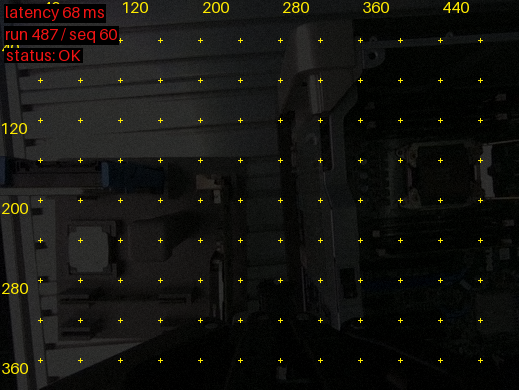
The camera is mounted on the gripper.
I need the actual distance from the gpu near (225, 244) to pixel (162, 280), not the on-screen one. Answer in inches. 4.8
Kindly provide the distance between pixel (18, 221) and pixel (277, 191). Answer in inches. 12.0
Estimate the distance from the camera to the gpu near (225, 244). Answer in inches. 11.4
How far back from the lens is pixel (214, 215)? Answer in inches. 14.4
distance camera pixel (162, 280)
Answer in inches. 14.4
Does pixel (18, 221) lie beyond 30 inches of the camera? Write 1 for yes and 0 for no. 0
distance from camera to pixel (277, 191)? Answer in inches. 14.6
